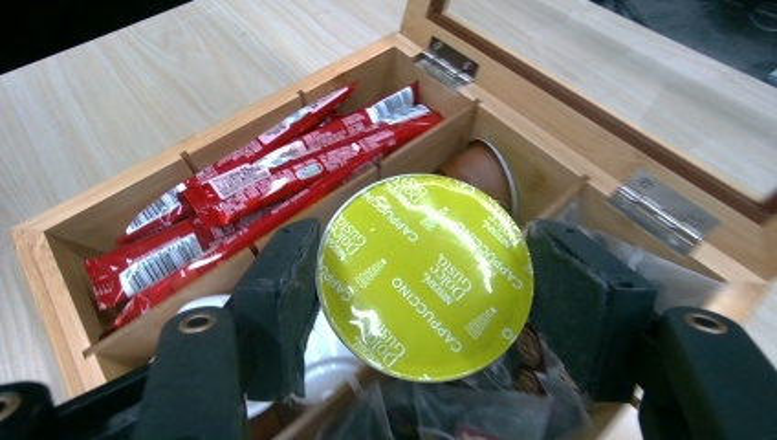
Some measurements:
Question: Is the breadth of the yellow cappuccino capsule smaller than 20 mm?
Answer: Nope.

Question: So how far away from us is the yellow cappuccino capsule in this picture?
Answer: Roughly 84 mm.

